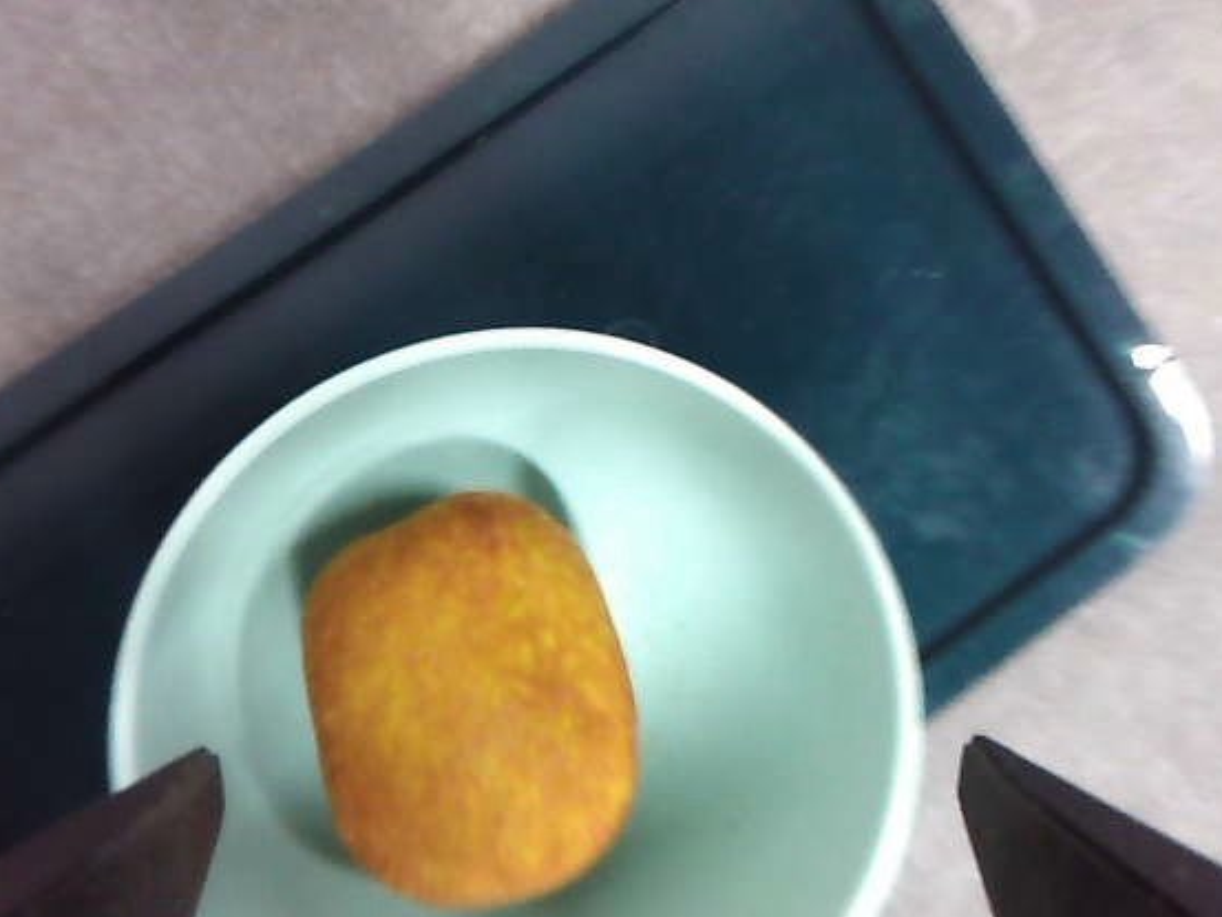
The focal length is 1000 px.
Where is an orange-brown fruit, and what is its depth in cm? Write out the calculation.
Location: (471, 694)
Opposite edges: (428, 505), (515, 902)
Size in the image = √((515 - 428)² + (902 - 505)²) = 406 px
Actual size ≈ 6.8 cm
Distance from the camera = focal length · actual size / size in the image = 1000 · 6.8 / 406 = 16.7 cm
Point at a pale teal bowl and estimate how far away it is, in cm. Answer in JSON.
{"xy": [756, 507], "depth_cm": 17.8}
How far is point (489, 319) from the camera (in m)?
0.209
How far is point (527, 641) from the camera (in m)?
0.166
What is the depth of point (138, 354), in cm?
20.0
